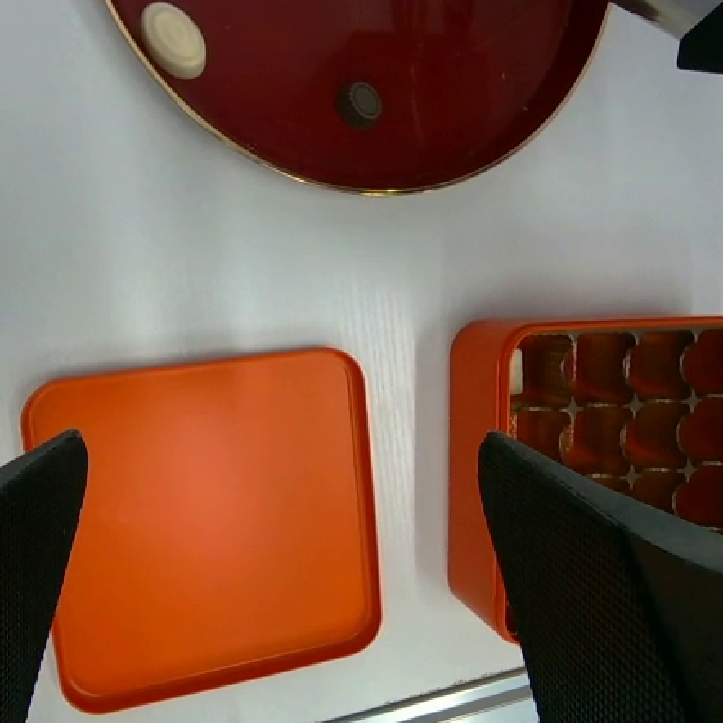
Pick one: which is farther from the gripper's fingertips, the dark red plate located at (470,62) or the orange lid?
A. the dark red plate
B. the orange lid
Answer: A. the dark red plate
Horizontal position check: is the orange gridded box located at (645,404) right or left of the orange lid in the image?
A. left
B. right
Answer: B. right
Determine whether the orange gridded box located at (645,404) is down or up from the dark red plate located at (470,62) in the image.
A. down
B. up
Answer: A. down
